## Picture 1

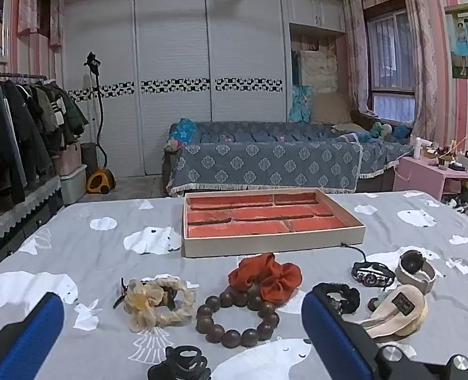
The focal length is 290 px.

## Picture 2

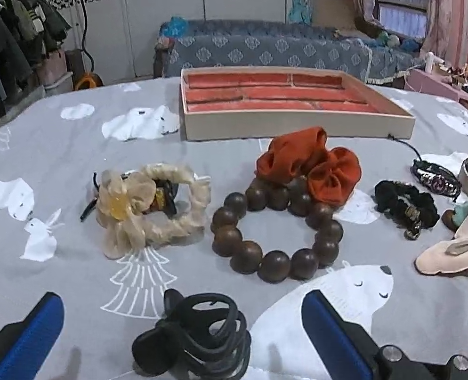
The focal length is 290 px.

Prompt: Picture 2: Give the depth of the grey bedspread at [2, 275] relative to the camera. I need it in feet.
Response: About 0.5 ft

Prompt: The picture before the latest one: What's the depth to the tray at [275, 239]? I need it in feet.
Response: About 1.6 ft

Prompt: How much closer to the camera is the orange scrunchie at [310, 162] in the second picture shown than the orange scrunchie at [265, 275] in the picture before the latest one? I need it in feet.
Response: 0.4 ft

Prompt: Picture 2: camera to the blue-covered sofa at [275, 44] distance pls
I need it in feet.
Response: About 5.0 ft

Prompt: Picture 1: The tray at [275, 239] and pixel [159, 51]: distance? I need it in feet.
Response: About 11.6 ft

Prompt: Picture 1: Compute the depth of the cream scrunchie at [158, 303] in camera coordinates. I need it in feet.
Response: About 1.0 ft

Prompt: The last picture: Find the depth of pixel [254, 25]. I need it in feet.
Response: About 9.8 ft

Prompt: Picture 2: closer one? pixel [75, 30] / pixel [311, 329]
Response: Pixel [311, 329]

